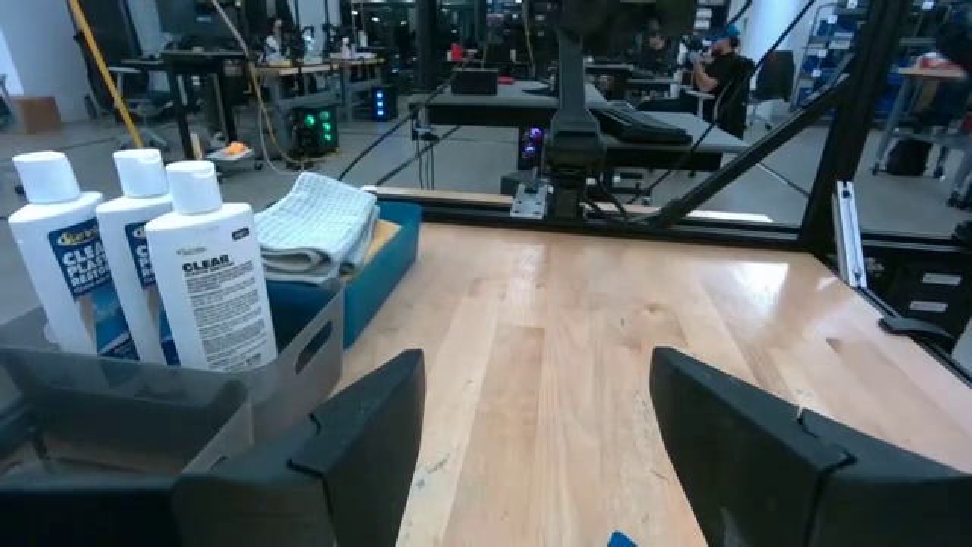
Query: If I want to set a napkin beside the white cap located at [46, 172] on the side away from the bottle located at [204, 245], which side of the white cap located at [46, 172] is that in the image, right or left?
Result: left
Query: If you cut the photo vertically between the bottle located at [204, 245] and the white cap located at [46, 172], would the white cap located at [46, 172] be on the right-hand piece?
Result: no
